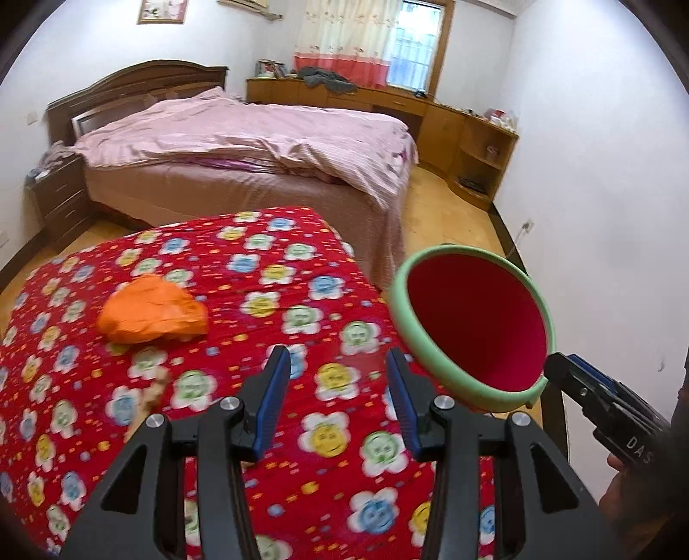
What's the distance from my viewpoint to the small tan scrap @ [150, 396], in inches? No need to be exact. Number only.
6

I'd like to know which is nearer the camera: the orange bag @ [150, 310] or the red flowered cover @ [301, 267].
orange bag

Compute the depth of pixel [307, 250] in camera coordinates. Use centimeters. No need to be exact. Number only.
34

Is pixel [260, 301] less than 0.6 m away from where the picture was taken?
Yes

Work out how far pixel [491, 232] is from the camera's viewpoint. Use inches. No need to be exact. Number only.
72

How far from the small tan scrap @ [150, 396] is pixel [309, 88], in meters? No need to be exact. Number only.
3.36

